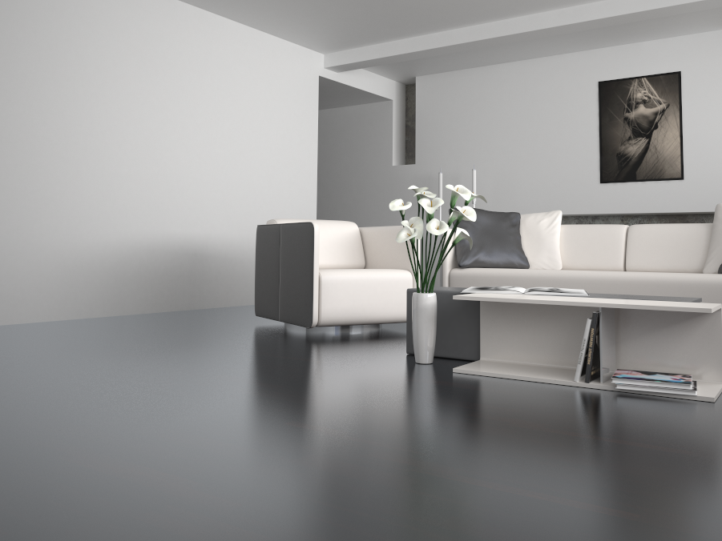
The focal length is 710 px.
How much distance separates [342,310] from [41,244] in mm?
2113

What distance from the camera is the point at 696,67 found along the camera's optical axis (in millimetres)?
6268

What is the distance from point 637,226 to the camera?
4.96 m

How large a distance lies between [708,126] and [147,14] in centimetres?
491

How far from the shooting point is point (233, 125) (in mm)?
6047

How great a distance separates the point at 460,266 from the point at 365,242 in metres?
0.69

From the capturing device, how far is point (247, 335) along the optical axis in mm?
4120

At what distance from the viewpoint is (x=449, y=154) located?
773 cm

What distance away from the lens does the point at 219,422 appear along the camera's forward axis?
2.09m

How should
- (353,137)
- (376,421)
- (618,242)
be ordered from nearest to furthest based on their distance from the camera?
1. (376,421)
2. (618,242)
3. (353,137)

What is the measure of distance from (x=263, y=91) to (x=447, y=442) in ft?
16.4

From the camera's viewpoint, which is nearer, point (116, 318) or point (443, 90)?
point (116, 318)

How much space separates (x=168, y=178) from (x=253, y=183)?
37.7 inches

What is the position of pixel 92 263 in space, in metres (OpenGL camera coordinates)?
(-1.90, 0.05, -4.99)

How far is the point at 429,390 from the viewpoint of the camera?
2606mm

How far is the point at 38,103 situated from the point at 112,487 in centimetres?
379

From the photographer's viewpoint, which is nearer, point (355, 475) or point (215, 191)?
point (355, 475)

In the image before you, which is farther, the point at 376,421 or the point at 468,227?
the point at 468,227

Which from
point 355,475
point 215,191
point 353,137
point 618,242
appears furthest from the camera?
point 353,137

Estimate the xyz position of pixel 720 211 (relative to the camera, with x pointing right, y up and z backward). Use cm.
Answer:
(236, 39, -464)

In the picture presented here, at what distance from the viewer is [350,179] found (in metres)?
8.51

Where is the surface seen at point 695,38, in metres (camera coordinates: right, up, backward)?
(3.05, 2.10, -6.26)

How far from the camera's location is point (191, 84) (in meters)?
5.64
